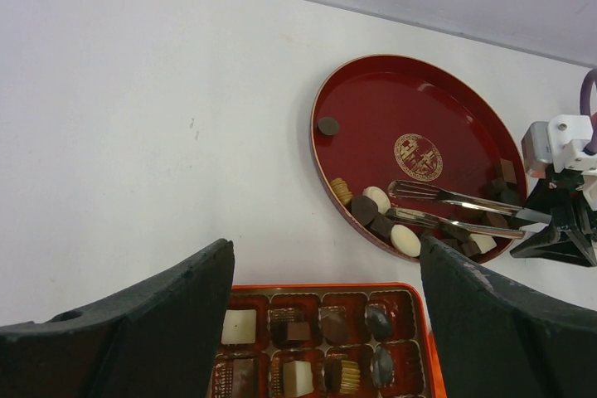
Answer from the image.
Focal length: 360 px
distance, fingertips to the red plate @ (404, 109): 15.0 inches
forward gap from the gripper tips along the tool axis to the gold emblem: 10.0 inches
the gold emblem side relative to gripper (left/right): right
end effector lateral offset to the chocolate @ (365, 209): right: 1.6 inches
